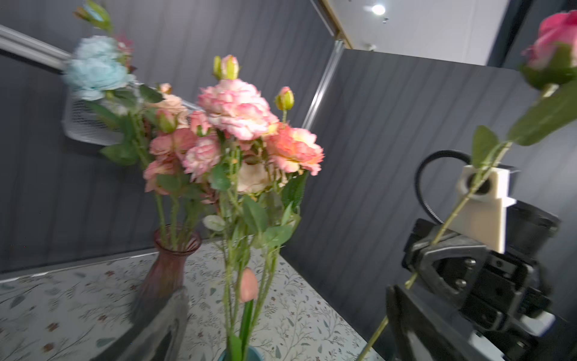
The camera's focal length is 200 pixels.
(1) Which would a vertical shutter slit moving right-to-left across the frame expose last, the vase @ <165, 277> or the pale rose @ <295, 153>?
Options: the vase | the pale rose
Solution: the vase
(2) Which way, right or left, should you tell someone standing behind the camera and facing the same way to turn so the vase is straight ahead?
Options: left | right
Solution: left
(3) Is it correct to say that the pale rose @ <295, 153> sits farther from the camera than the vase?
Options: no | yes
Solution: no
(4) Is the sign of range_to(the vase) minus range_to(the pale rose @ <295, 153>) positive or negative?
Options: positive | negative
Solution: positive
